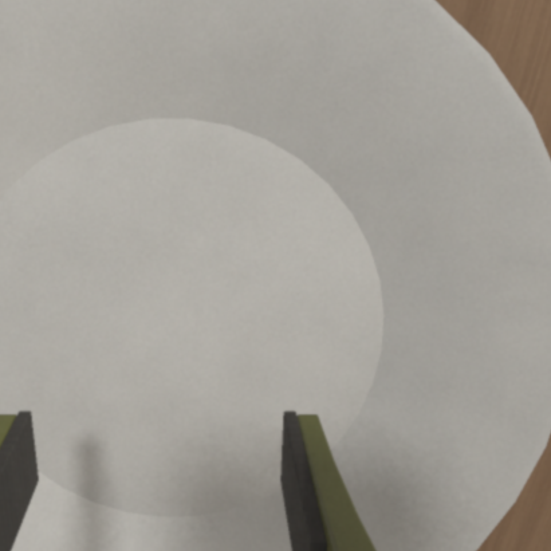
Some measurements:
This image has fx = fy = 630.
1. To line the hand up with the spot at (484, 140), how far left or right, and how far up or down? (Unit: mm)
Adjust 74 mm right and 53 mm up.
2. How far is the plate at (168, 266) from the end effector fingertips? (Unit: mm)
Around 56 mm to the plate.
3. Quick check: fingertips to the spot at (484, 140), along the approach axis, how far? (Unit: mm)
About 45 mm along the axis.
